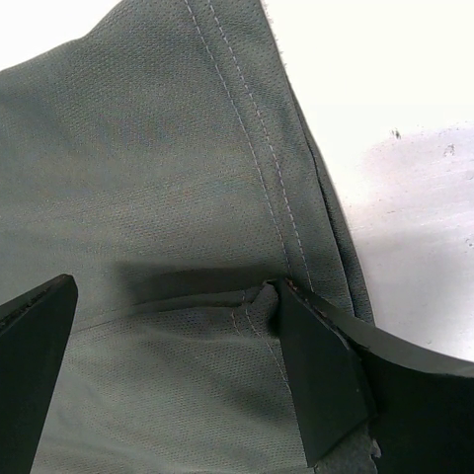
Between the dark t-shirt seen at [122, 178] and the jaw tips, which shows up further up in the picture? The dark t-shirt seen at [122, 178].
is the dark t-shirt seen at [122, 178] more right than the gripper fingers no
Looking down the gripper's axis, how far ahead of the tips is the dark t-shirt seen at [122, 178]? About 1.4in.
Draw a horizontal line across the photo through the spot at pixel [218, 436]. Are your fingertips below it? No.
